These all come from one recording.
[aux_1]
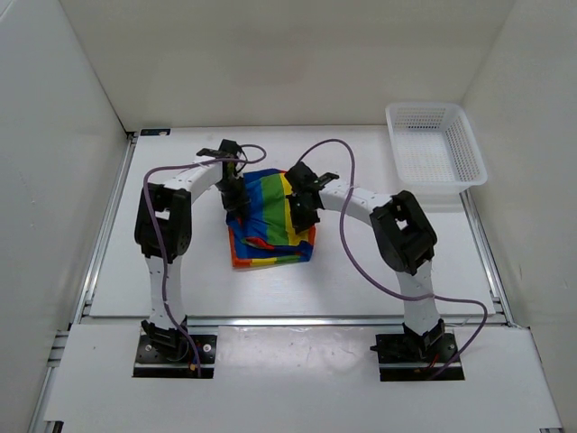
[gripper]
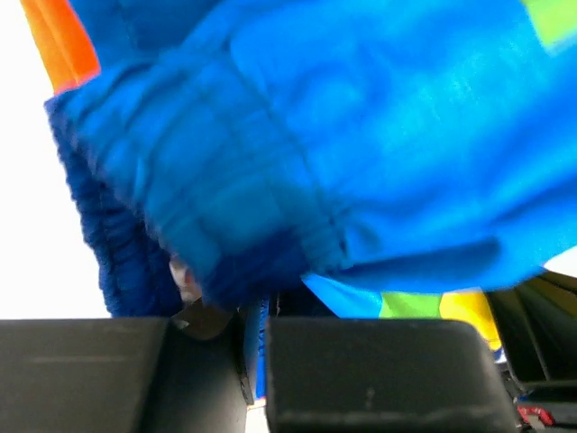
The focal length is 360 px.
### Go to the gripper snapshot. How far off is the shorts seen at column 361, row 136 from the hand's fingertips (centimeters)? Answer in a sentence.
The shorts seen at column 361, row 136 is 6.8 centimetres away.

